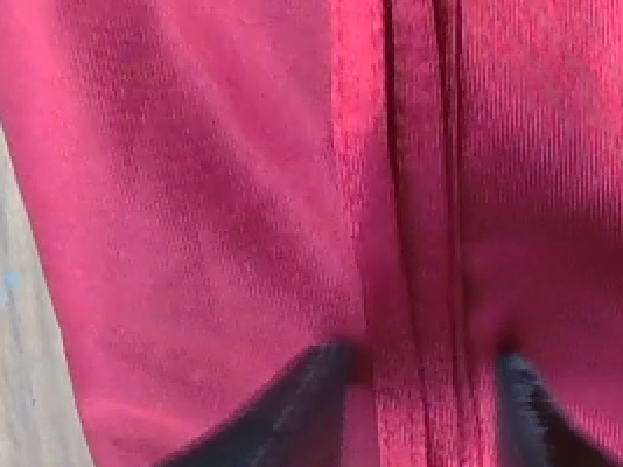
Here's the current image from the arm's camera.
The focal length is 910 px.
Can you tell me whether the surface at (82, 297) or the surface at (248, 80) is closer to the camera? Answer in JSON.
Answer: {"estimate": "surface at (248, 80)"}
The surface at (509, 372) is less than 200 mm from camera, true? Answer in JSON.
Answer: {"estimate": true}
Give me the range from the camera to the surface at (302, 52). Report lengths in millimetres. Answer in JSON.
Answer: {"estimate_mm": 133}
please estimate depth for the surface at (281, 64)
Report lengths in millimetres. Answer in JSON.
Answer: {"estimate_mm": 135}
